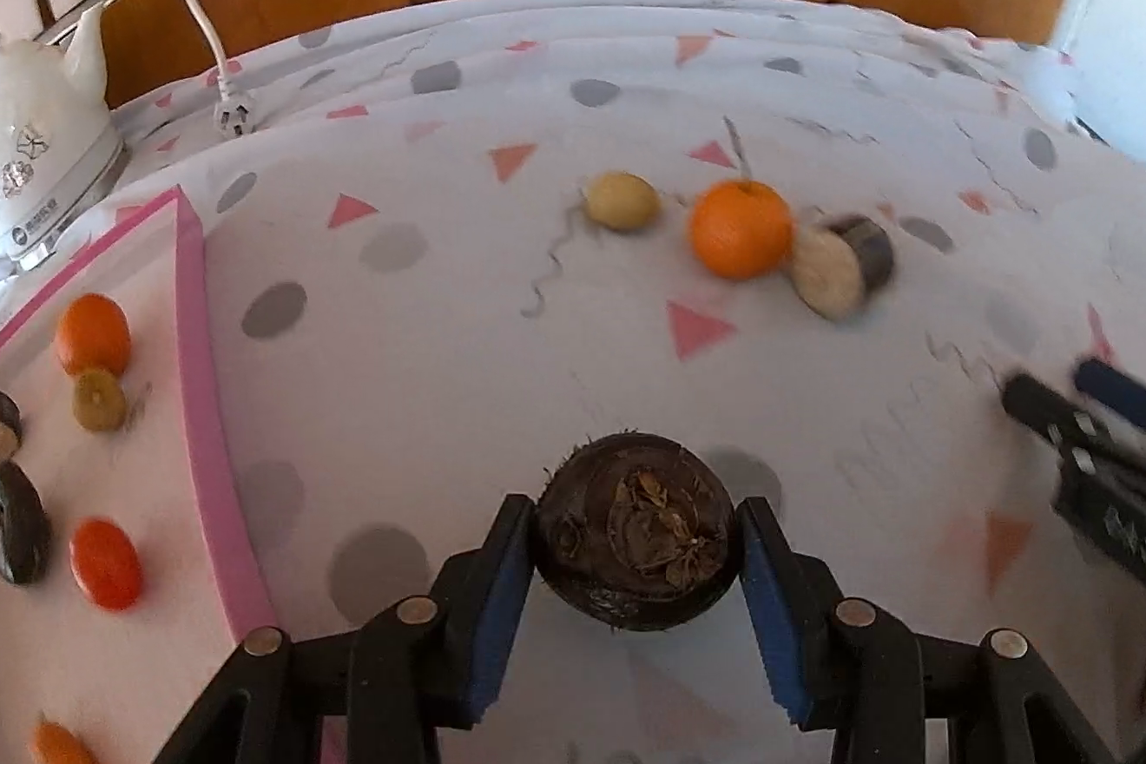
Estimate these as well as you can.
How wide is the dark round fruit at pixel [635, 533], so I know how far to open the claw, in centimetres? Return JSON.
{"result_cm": 4.3}
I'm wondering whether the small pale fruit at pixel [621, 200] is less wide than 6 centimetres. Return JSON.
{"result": true}
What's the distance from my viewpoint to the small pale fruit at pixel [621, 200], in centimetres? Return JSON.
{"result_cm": 20.8}
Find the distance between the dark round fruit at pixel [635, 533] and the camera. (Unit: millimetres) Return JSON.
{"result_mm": 102}
